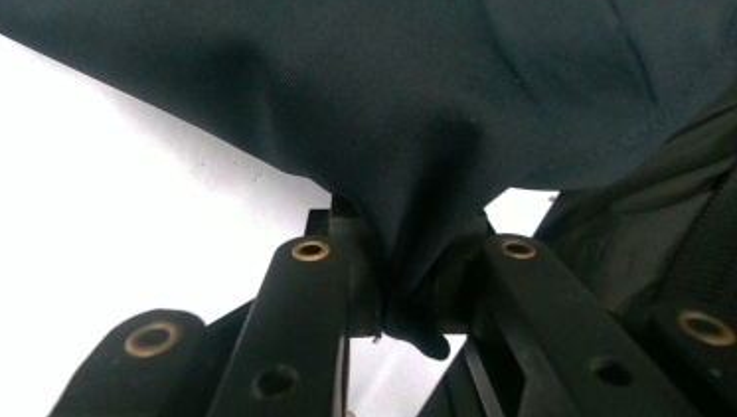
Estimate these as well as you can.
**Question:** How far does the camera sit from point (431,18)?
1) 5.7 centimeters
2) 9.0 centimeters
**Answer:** 2

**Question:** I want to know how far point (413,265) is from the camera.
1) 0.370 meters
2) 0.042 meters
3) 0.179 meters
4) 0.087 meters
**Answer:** 4

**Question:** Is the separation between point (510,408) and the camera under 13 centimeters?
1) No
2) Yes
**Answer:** 2

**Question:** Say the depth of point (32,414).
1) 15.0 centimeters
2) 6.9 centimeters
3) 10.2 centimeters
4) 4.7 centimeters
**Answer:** 3

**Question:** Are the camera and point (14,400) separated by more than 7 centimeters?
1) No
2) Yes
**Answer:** 2

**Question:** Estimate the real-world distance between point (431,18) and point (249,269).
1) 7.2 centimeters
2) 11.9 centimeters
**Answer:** 1

